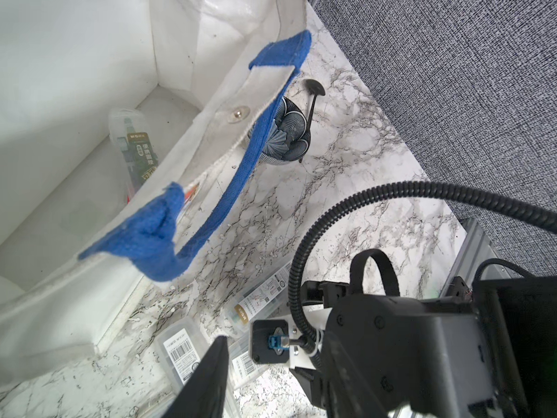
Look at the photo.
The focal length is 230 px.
<question>Along the gripper's own up/down axis, how far is the bag at (35, 67) from the gripper's pointing line?</question>
<answer>up 102 millimeters</answer>
<question>Project the fingertip-to-bag at (35, 67) vector onto the approach axis: how long is it?</question>
<answer>approx. 173 millimeters</answer>
<question>Which way, and how far, should the hand shift sideways to be centered on the bag at (35, 67)?</question>
<answer>left 205 millimeters</answer>
